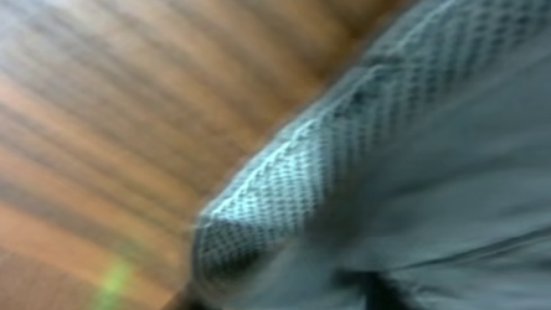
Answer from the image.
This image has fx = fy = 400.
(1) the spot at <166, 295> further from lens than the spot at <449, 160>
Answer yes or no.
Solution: yes
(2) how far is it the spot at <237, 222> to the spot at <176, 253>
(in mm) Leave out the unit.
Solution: 26
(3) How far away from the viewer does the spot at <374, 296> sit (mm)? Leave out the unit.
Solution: 85
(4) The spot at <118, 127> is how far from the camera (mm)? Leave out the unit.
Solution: 73
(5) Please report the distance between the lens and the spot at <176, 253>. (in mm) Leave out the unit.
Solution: 103
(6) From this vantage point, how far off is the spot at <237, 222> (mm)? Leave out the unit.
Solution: 86
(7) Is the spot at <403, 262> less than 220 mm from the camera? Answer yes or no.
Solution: yes
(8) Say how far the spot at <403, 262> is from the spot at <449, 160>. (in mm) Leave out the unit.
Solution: 33
